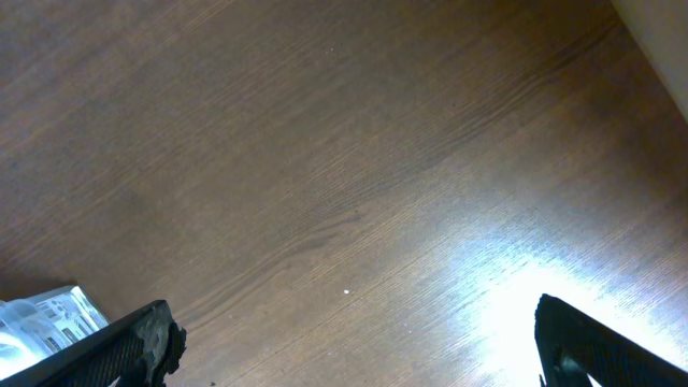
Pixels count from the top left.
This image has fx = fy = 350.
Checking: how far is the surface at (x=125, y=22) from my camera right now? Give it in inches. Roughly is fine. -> The surface at (x=125, y=22) sits about 15 inches away.
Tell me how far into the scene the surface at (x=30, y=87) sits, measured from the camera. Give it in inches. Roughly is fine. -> It's 15 inches away.
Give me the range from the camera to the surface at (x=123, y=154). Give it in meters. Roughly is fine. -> It's about 0.38 meters away.
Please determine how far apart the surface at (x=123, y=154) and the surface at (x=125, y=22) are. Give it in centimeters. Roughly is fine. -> It comes to 14 centimeters.
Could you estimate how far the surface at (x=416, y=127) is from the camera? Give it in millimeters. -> I'd estimate 386 millimeters.
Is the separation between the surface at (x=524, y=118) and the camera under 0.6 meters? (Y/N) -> Y
